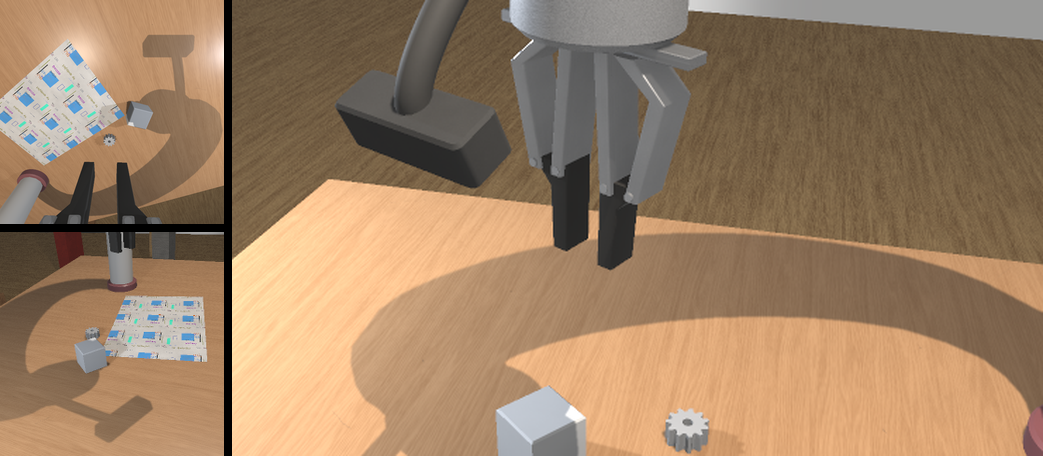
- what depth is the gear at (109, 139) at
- ~13.5 inches.
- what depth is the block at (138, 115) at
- ~11.1 inches.
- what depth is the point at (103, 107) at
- ~12.7 inches.
